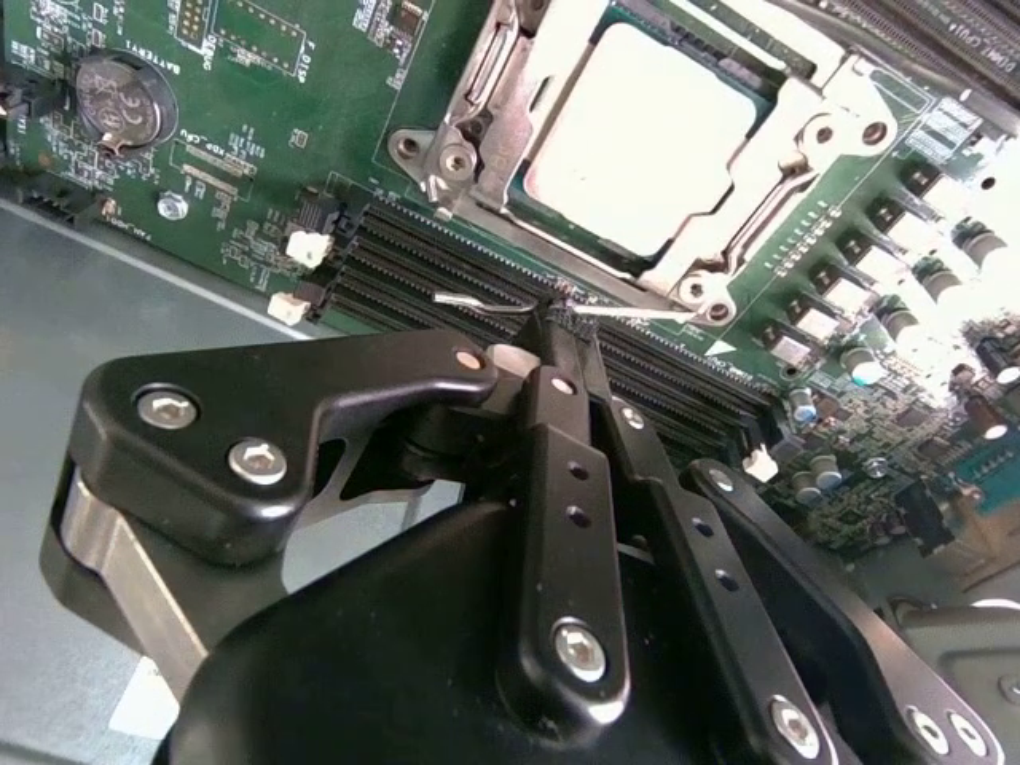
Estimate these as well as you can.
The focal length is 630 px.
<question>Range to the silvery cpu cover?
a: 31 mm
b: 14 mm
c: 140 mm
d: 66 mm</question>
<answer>c</answer>
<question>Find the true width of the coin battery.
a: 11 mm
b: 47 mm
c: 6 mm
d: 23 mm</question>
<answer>d</answer>
